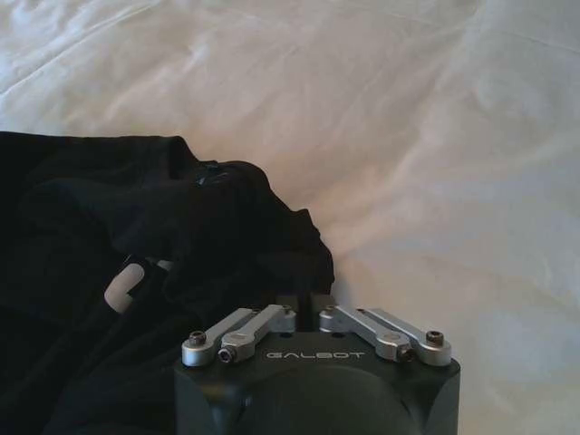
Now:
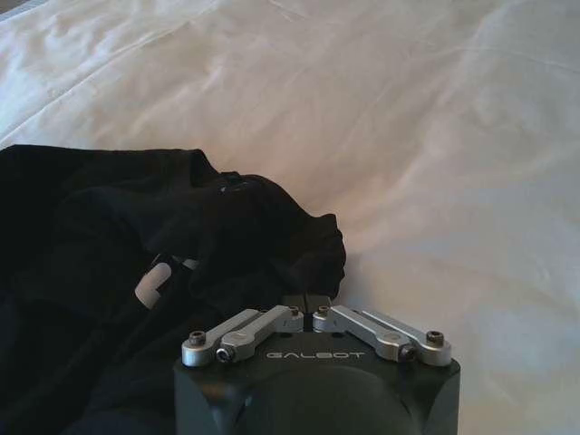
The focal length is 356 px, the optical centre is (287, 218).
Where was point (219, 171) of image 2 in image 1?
[200, 160]
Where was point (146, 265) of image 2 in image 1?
[116, 267]
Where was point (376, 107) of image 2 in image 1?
[370, 91]
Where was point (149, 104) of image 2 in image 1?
[125, 86]
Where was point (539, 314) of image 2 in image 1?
[540, 317]
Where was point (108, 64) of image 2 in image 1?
[81, 42]
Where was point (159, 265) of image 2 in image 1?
[130, 266]
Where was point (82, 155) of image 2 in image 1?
[51, 142]
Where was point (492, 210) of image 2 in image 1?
[492, 204]
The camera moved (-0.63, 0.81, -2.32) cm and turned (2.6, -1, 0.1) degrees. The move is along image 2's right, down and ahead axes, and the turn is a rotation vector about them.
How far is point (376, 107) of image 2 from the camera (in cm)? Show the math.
Match in image 1: (370, 91)
Lens distortion: small
With the camera's turn undone = (370, 91) rotated by (-2.6, 1, -0.1) degrees = (375, 108)
Shift in x = 375 - 376 = -1 px, too small to triangulate
Estimated depth ~ 41.5 cm
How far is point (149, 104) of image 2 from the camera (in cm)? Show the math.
Match in image 1: (125, 86)
Lens distortion: small
With the camera's turn undone = (125, 86) rotated by (-2.6, 1, -0.1) degrees = (135, 105)
Shift in x = 135 - 149 = -14 px
Pixels from centre = 135 - 287 = -152 px
Depth = (focal length * move right - pixels from centre * move ahead) / shift = (356 * (-0.63) - (-152) * (-2.32)) / (-14) = (-224.28 - 352.64) / (-14) = -576.92 / (-14) = 41.2 cm
